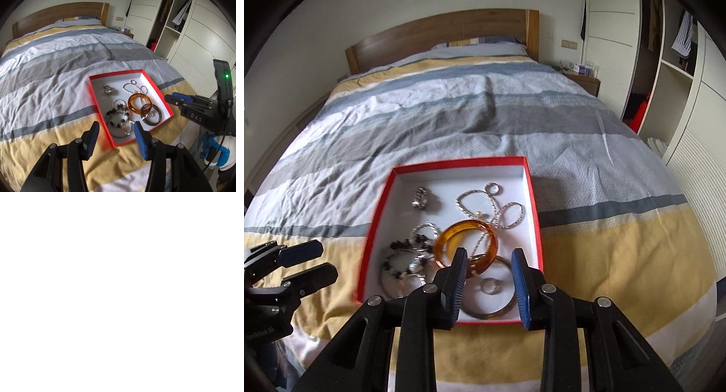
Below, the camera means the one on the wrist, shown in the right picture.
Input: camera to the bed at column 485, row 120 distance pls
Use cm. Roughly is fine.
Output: Around 37cm.
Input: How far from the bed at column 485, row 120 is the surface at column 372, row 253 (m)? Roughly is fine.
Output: Just about 0.33m.
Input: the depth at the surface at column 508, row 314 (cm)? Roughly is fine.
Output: Around 17cm.
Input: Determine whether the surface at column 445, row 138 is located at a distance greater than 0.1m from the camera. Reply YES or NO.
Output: YES
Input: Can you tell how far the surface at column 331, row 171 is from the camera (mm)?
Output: Maybe 330mm.
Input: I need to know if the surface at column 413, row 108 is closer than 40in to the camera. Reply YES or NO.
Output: YES
